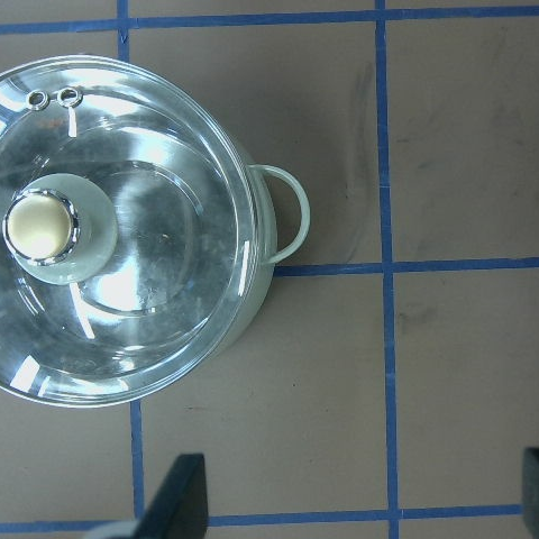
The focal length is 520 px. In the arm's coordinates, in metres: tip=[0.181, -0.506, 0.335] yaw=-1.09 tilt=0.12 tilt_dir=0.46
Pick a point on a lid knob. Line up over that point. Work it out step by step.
Lid knob: pixel (40, 221)
Where the gripper would land: (335, 340)
Error right in the image ≈ -0.171 m
Error up in the image ≈ 0.094 m
Image right, in the arm's axes = (cos(yaw), sin(yaw)) = (cos(-1.09), sin(-1.09)) = (0.462, -0.887)
Image up, in the arm's axes = (-sin(yaw), cos(yaw)) = (0.887, 0.462)
Move = error right × image right + error up × image up = -0.171 × (0.462, -0.887) + 0.094 × (0.887, 0.462) = (0.004, 0.195) m
New position = tip + move = (0.181, -0.506) + (0.004, 0.195) = (0.185, -0.311) m
Length of the move = √(0.004² + 0.195²) = 0.195 m
Lined up already (within 0.02 m)? 0.195 ≥ 0.02, so no
